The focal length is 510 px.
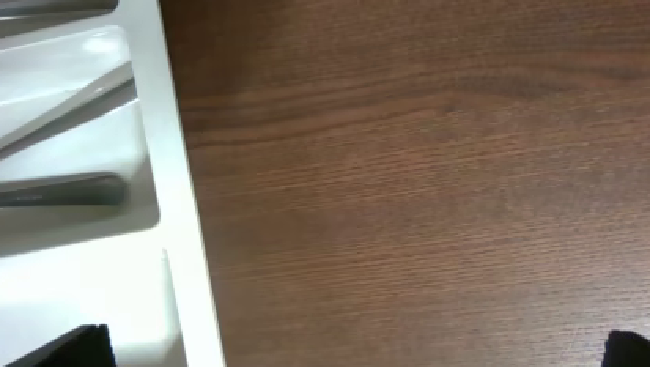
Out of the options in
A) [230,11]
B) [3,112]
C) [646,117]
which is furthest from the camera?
[3,112]

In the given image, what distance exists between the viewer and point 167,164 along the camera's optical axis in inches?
9.38

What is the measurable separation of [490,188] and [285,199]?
0.111 metres

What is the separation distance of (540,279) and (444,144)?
0.088 meters

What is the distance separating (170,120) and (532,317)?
20.9 cm

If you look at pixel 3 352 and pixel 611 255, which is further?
pixel 3 352

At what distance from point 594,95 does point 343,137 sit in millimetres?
133

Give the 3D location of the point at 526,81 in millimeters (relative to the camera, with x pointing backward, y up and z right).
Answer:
(-262, 54, 107)

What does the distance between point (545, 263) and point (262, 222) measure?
0.154 m

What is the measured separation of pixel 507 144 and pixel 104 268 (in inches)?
9.31

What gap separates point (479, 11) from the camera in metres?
0.264

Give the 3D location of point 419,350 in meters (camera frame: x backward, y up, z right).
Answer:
(-0.277, -0.090, 0.052)

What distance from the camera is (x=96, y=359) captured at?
0.305ft

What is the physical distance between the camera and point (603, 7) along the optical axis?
254mm

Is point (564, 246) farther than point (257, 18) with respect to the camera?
No

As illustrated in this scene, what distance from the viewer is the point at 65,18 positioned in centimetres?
29.3

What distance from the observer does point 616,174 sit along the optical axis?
25.7 centimetres

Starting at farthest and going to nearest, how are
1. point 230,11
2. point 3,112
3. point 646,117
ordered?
1. point 3,112
2. point 230,11
3. point 646,117

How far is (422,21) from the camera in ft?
0.883

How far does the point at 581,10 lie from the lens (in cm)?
25.6

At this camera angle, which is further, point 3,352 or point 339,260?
point 3,352

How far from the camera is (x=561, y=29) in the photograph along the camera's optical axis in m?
0.258

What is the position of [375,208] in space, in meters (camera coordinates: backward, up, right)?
(-0.277, -0.014, 0.028)
